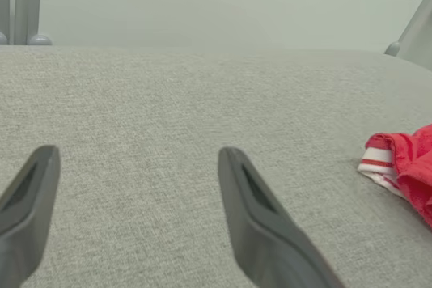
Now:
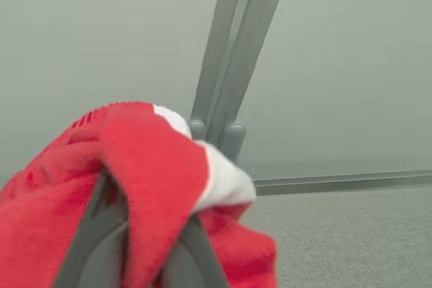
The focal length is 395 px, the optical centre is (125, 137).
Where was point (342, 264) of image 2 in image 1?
[71, 62]
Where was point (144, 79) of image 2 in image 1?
out of view
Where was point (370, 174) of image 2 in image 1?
hidden
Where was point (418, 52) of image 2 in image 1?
out of view
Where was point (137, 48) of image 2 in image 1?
out of view
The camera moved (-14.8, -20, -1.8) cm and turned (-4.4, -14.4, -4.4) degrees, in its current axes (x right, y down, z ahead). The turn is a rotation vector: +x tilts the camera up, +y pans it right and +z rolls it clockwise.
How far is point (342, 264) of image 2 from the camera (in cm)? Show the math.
Match in image 1: (71, 62)
Lens distortion: small
Corrected for the turn = (71, 62) rotated by (4.4, 14.4, 4.4) degrees = (178, 30)
Disparity in y = 30 − 264 = -234 px
Pixels from centre = 30 − 137 = -107 px
Depth = (focal length × move down − pixels from centre × move ahead) ÷ disparity = (395 × (-20) − (-107) × (-1.8)) ÷ (-234) = (-7900 − 192.6) ÷ (-234) = -8092.6 ÷ (-234) = 34.6 cm
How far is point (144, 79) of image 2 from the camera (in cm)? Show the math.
Match in image 1: out of view, so can't triangulate
Depth by eye ≈ 59.5 cm
